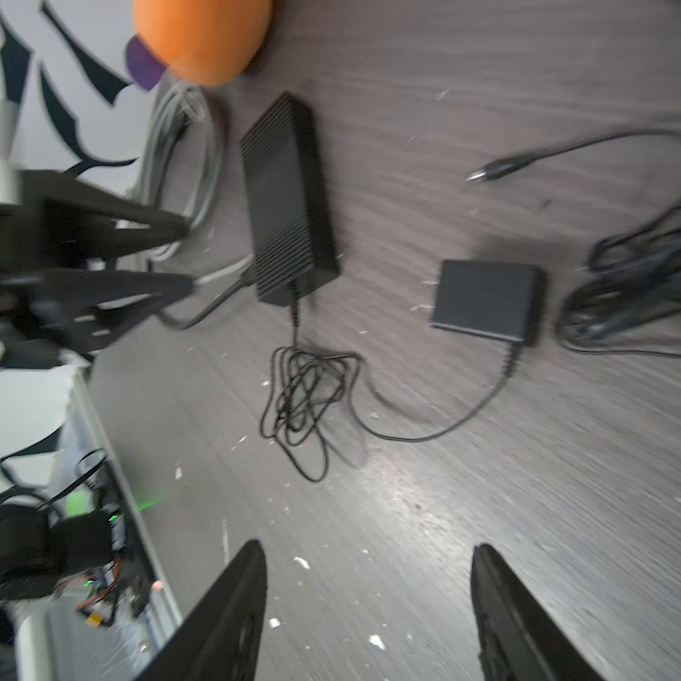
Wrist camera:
Query: How deep is the tangled lead near x=304, y=400 relative to the fingertips, in the gripper's pointing direction (mm)? No need to be exact. Number only.
Result: 186
Query: How deep is the black power adapter near x=490, y=301 relative to the fingertips, in the gripper's pointing direction (mm)? No need to be exact. Number only.
Result: 111
Query: what sideways move puts the gripper in line with the tangled lead near x=304, y=400 (mm)? No need to be exact.
Result: 47 to the left
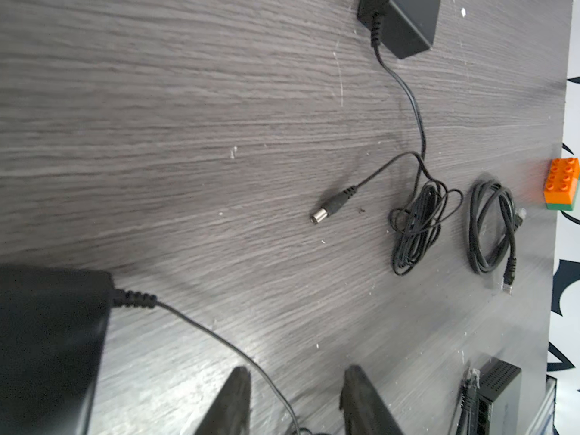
Query: what sideways move puts the gripper in line with the black power adapter near x=19, y=365 (mm)? No need to be exact.
Result: 78 to the left
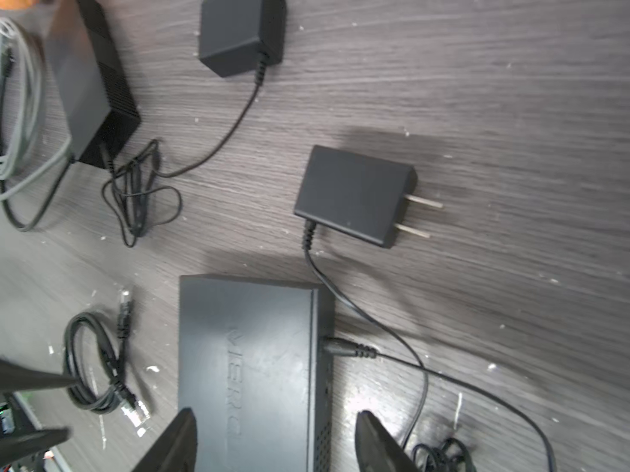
Query: what sideways move puts the gripper in line with the flat black switch near x=251, y=356 (mm)? No need to be exact.
Result: 12 to the left
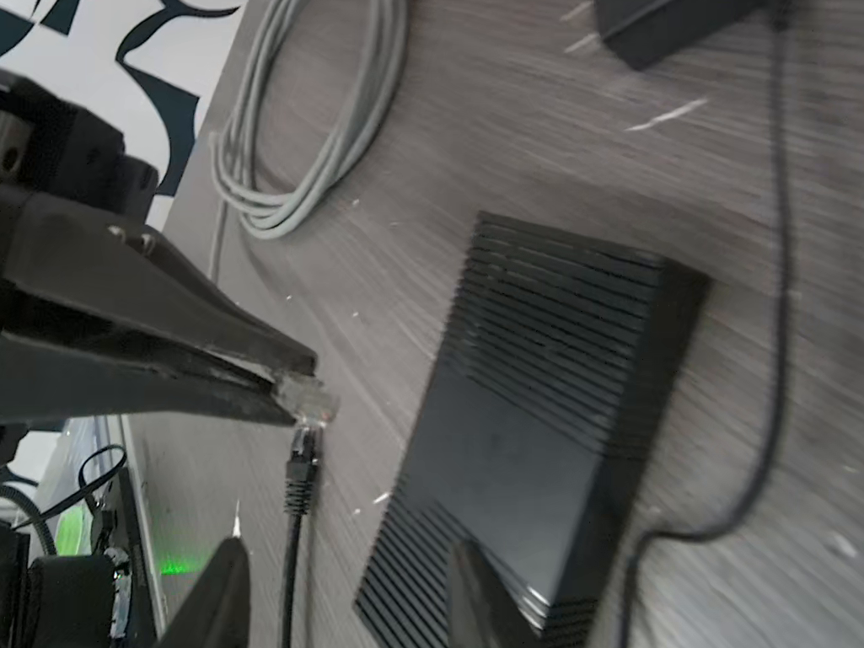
Query: what sideways move puts the gripper in line with the switch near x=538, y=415 (mm)? No need to be exact.
Result: 55 to the right
